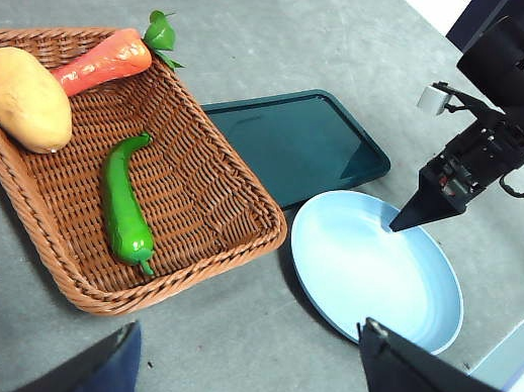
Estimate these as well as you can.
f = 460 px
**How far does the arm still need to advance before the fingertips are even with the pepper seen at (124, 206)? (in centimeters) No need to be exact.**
24 centimeters

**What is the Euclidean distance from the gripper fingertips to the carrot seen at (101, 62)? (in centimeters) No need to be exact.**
39 centimeters

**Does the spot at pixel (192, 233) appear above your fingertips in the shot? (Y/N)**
Y

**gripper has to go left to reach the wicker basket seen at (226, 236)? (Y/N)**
Y

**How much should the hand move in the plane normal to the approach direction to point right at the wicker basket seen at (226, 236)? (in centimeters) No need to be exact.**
2 centimeters left and 7 centimeters down

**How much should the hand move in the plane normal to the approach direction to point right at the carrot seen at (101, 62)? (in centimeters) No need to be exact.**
14 centimeters left and 8 centimeters up

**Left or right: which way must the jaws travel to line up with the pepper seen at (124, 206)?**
Left

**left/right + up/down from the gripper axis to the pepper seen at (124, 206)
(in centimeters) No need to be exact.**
10 centimeters left and 3 centimeters down

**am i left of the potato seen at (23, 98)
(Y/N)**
N

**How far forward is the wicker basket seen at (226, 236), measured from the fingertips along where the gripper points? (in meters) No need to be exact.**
0.28 meters

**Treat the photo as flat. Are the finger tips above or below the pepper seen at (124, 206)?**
Below

